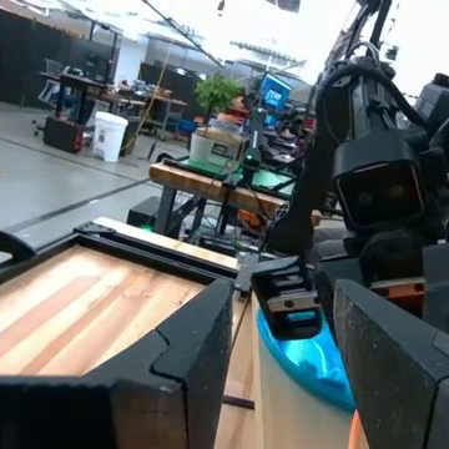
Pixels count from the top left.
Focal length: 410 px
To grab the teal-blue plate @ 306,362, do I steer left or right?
right
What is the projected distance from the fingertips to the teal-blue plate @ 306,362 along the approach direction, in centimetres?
13.3 centimetres
